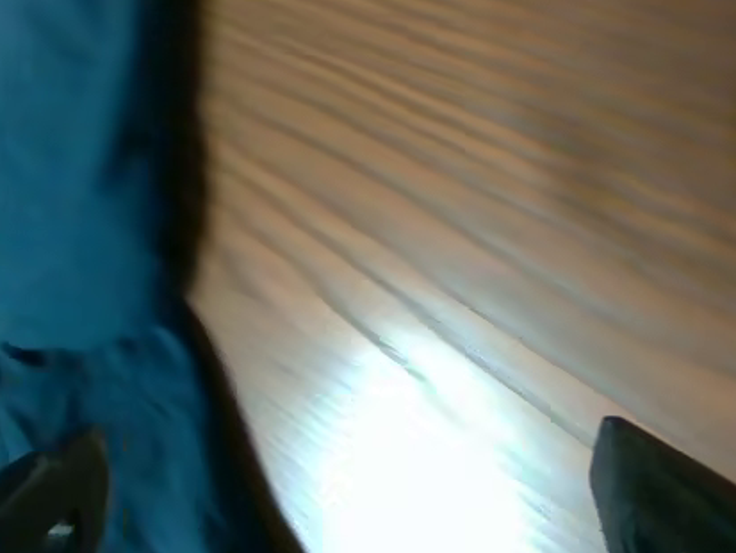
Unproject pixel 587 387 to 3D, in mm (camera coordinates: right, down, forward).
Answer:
(62, 31, 167)

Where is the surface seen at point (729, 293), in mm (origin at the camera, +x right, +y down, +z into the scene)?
(92, 4, 150)

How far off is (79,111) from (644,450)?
0.797 ft

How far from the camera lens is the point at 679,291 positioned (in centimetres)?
15.5

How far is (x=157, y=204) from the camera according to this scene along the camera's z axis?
0.234 meters

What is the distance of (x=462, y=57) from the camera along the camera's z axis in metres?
0.174

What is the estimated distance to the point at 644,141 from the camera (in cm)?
15.5

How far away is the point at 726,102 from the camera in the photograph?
146 millimetres

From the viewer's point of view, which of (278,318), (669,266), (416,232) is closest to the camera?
(669,266)

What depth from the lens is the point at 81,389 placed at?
10.34 inches

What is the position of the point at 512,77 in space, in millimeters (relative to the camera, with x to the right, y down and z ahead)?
(42, -58, 169)

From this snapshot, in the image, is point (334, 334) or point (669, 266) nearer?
point (669, 266)

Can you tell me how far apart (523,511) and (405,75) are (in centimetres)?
14.0

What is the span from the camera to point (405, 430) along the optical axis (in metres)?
0.195

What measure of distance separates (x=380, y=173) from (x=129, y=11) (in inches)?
4.97

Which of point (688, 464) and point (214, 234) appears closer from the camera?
point (688, 464)

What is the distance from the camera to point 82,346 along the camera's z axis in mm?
261

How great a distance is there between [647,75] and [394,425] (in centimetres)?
12.9

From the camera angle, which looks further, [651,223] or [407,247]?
[407,247]

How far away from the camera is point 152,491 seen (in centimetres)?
24.5

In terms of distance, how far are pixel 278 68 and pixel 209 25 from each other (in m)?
0.039

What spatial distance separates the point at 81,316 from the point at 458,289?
0.173 m

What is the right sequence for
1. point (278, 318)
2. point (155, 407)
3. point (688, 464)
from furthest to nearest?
point (155, 407) → point (278, 318) → point (688, 464)
